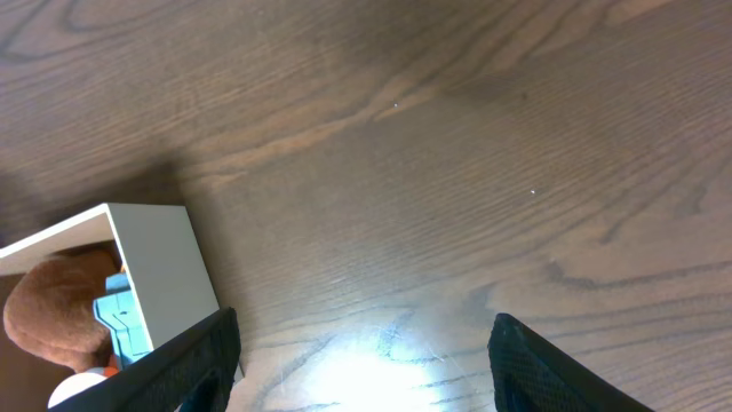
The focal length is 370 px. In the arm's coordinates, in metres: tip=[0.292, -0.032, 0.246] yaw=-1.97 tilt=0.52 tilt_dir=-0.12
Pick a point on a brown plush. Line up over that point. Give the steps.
Brown plush: at (54, 330)
Where the gripper would land: (407, 261)
Error right in the image ≈ -0.292 m
Error up in the image ≈ -0.057 m
Image right, in the arm's axes = (cos(yaw), sin(yaw)) = (cos(-1.97), sin(-1.97)) = (-0.389, -0.921)
Image up, in the arm's axes = (-sin(yaw), cos(yaw)) = (0.921, -0.389)
Move = error right * image right + error up * image up = -0.292 * (-0.389, -0.921) + (-0.057) * (0.921, -0.389) = (0.061, 0.291) m
Goal = tip + move = (0.292, -0.032) + (0.061, 0.291) = (0.353, 0.259) m
Length of the move = sqrt(0.061^2 + 0.291^2) = 0.297 m
Lined up already (within 0.02 m)? 0.297 >= 0.02, so no
